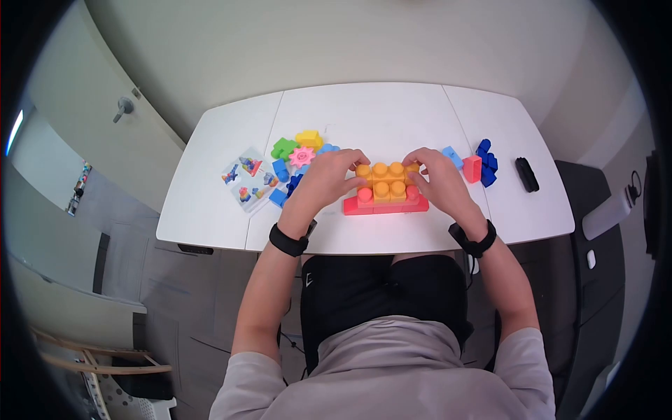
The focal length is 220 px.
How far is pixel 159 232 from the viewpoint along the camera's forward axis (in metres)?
0.566

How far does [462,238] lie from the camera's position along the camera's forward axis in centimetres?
33.8

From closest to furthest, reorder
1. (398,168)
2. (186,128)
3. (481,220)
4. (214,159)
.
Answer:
(481,220) < (398,168) < (214,159) < (186,128)

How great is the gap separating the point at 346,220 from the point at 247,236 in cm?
24.9

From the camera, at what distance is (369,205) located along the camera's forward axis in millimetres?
439

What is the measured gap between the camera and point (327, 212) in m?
0.494

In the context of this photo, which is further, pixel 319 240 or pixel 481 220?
pixel 319 240

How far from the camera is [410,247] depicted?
48.1 centimetres

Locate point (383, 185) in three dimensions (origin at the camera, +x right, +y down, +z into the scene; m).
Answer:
(0.097, -0.037, 0.404)

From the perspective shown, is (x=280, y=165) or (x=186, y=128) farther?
(x=186, y=128)

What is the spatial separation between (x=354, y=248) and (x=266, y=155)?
363mm

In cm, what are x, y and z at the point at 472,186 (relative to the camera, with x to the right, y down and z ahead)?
(35.6, -4.7, 46.3)

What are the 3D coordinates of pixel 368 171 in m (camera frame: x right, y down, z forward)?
(0.068, -0.063, 0.404)

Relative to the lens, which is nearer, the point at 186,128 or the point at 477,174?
the point at 477,174

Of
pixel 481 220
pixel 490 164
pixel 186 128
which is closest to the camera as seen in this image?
pixel 481 220

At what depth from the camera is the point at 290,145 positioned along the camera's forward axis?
56.0 centimetres

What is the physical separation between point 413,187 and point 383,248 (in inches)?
6.48

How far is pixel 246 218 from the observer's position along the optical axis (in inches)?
20.74

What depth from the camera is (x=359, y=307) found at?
0.470m

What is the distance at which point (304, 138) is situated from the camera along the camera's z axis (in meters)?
0.513

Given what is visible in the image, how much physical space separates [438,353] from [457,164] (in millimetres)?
437

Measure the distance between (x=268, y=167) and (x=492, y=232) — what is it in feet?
1.822

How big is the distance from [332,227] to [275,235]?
0.538 ft
